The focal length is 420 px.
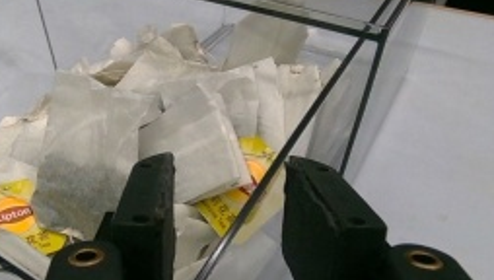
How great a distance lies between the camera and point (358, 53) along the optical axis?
5.19 inches

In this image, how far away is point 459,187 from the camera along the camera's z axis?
9.67 inches

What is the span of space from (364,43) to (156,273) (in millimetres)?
95

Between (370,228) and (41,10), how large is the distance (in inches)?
7.29

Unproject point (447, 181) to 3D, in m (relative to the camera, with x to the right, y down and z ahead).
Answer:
(0.111, 0.024, 0.249)

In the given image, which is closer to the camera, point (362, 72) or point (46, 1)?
point (362, 72)

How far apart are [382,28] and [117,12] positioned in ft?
0.393

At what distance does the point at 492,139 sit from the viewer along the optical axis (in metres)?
0.280

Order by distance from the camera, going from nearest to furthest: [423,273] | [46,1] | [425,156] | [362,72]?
[423,273] → [362,72] → [46,1] → [425,156]

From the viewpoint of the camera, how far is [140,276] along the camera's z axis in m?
0.071

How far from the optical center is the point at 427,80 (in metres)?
0.329

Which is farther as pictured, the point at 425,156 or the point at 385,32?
the point at 425,156

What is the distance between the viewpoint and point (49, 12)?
0.641 feet

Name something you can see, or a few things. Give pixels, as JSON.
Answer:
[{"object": "tea bags", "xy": [174, 119]}]

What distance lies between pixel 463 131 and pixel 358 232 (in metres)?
0.243

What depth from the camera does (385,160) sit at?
258mm

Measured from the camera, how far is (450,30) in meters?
0.392

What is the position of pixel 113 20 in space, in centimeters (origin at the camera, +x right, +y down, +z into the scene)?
(-6.4, -5.7, 20.2)
